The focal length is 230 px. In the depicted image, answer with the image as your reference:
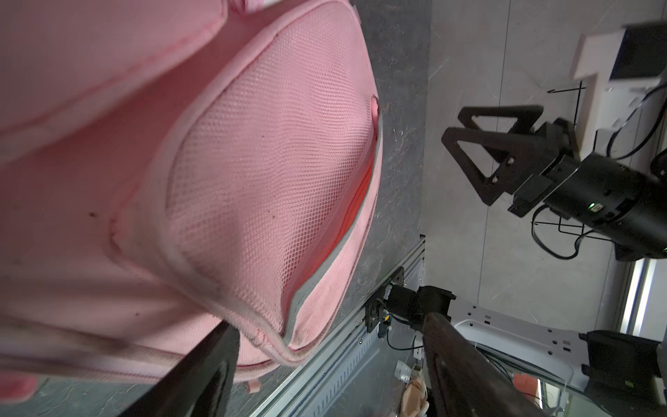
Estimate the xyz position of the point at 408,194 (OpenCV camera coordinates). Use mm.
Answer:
(212, -12, 651)

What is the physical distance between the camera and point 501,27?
24.26 inches

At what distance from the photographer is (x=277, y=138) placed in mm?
111

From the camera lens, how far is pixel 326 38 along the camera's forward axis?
0.455ft

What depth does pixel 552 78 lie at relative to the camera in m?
0.572

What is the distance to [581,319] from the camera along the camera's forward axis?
60.2cm

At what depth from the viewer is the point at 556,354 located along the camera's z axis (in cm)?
36.2

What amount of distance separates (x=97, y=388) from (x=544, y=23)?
3.126ft

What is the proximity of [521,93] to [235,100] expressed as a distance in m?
0.780

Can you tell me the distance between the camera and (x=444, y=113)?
73.0 cm

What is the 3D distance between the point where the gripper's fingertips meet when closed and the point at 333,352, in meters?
0.386

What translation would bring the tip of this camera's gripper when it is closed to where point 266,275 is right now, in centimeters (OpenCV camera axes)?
(-3.0, -1.7, 1.5)

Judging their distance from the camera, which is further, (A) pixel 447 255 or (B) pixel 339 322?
(A) pixel 447 255

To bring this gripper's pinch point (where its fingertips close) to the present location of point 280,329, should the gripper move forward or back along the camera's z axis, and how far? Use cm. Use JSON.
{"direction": "forward", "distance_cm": 1.9}

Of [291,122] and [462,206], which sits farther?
[462,206]

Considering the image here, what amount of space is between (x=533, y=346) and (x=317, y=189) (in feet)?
1.545

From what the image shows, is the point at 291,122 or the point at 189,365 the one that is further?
the point at 291,122

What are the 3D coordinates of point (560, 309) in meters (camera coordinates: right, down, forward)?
(0.610, 0.280, 0.625)

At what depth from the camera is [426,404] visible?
748 mm

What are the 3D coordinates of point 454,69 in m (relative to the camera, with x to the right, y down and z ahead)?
(0.362, -0.359, 0.695)

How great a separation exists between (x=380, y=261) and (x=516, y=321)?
0.853 ft

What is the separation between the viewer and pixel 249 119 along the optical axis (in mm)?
95

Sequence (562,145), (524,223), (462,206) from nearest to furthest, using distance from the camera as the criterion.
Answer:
1. (562,145)
2. (524,223)
3. (462,206)

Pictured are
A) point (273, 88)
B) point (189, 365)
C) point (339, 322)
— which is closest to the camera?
point (189, 365)

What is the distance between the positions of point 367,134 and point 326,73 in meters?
0.060

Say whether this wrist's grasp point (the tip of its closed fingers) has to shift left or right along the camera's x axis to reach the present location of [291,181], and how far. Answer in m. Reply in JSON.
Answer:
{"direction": "left", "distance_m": 0.021}

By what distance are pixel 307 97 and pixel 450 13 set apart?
2.599 feet
